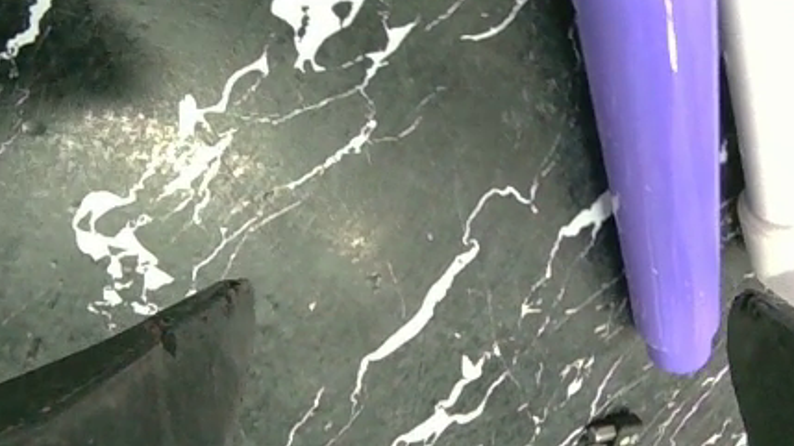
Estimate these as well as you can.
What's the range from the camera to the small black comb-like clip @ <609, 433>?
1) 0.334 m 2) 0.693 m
1
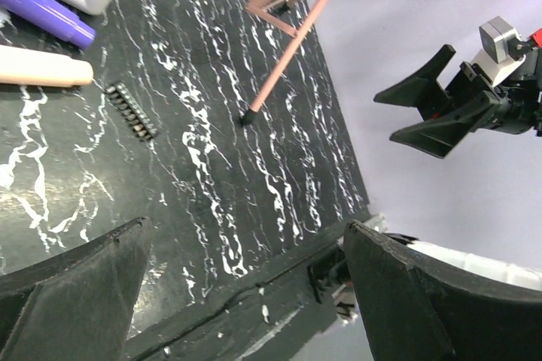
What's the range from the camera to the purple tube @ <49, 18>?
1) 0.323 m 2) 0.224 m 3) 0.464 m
1
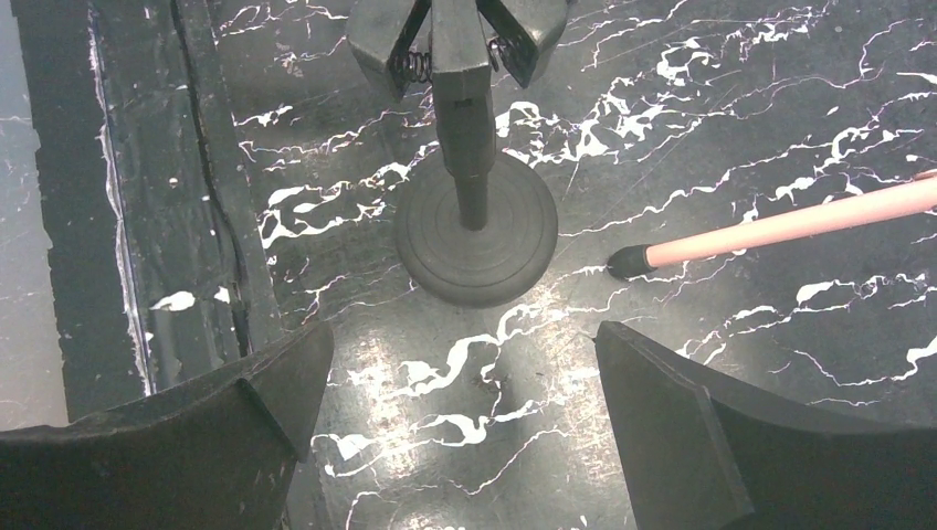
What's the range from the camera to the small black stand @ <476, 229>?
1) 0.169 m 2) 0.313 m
2
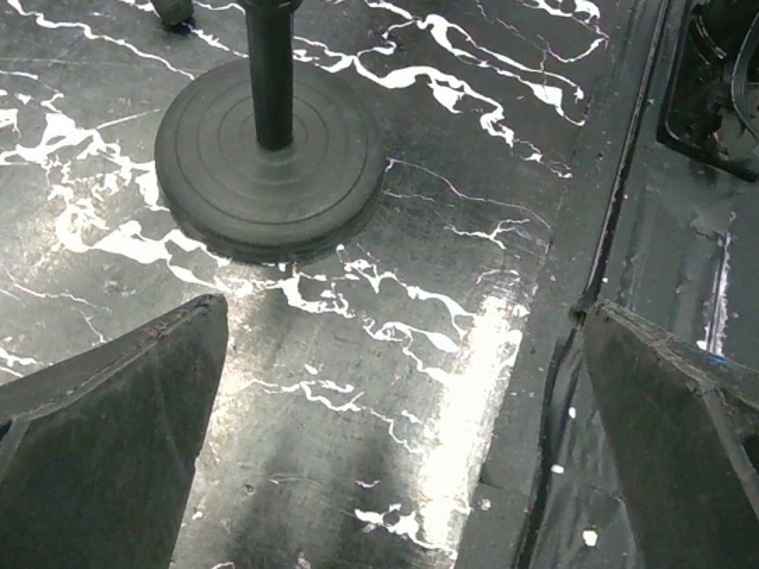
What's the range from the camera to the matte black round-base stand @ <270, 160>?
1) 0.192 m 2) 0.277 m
2
